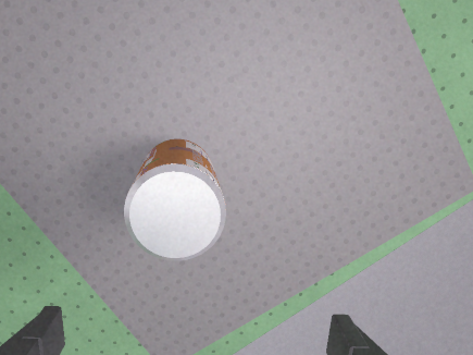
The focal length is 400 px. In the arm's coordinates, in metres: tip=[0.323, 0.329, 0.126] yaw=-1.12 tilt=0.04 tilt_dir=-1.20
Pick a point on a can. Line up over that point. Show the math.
Can: pixel (175, 203)
Going straight down, the gripper lands at: (190, 218)
Offset right in the picture ≈ -0.010 m
Offset up in the picture ≈ 0.009 m
Picture right, in the arm's axes = (cos(yaw), sin(yaw)) = (cos(-1.12), sin(-1.12)) = (0.436, -0.900)
Picture up, in the arm's axes = (-sin(yaw), cos(yaw)) = (0.900, 0.436)
Move = offset right × picture right + offset up × picture up = -0.010 × (0.436, -0.900) + 0.009 × (0.900, 0.436) = (0.004, 0.013) m
New position = tip + move = (0.323, 0.329) + (0.004, 0.013) = (0.327, 0.342) m
Length of the move = √(0.004² + 0.013²) = 0.014 m
Lined up already (within 0.02 m)? 0.014 < 0.02, so yes
